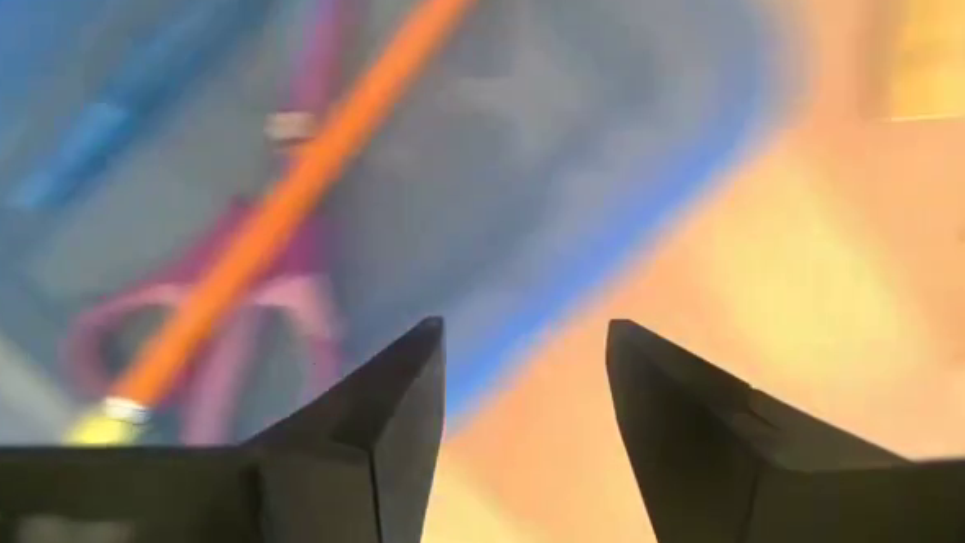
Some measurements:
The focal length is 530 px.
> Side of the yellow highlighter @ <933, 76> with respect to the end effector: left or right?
right
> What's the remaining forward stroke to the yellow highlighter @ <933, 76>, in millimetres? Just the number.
66
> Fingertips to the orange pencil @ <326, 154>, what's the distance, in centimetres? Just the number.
7.1
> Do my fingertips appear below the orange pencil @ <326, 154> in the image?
yes
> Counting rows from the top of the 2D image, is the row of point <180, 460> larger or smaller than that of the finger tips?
larger
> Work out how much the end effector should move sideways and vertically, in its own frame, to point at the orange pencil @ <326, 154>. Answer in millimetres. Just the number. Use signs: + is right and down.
(-47, -35)
